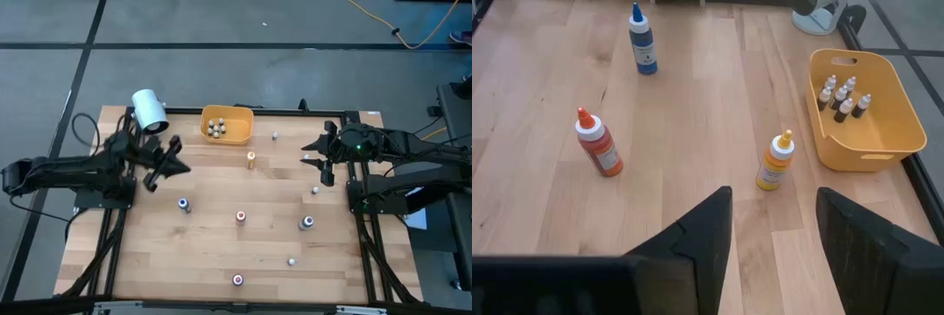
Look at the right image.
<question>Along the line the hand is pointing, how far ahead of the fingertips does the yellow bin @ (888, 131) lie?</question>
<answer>Moving straight along its axis, the tool tip reaches the level of the yellow bin @ (888, 131) after 35.3 centimetres.</answer>
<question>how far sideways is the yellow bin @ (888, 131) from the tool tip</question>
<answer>The lateral offset of the yellow bin @ (888, 131) from the gripper fingertips is 22.0 centimetres to the right.</answer>
